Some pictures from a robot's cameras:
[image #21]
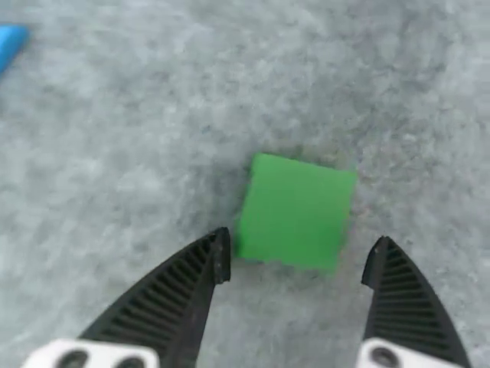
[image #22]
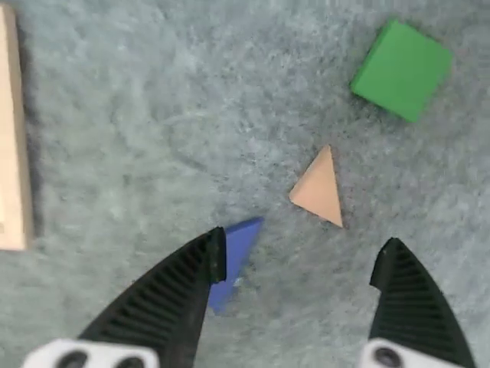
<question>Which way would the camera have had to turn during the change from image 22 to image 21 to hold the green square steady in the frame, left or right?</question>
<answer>left</answer>
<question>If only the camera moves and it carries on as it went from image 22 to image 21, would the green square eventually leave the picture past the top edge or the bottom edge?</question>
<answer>the bottom edge</answer>
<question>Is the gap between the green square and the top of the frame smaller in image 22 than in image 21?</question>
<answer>yes</answer>
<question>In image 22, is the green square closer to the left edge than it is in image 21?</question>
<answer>no</answer>
